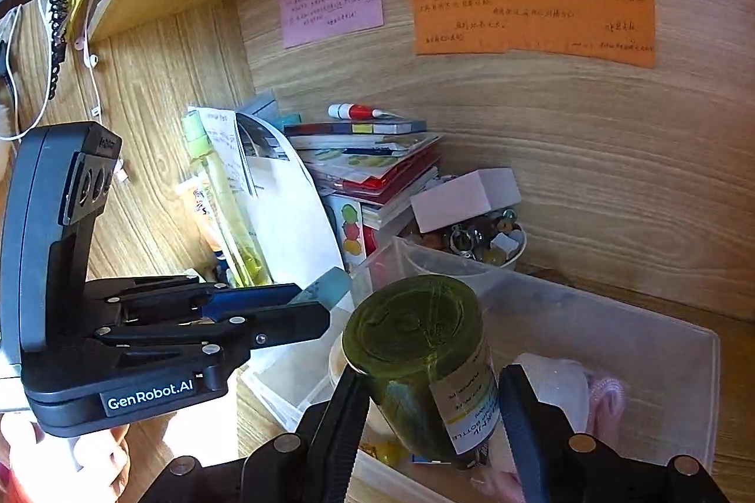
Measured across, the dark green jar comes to 0.04 m.
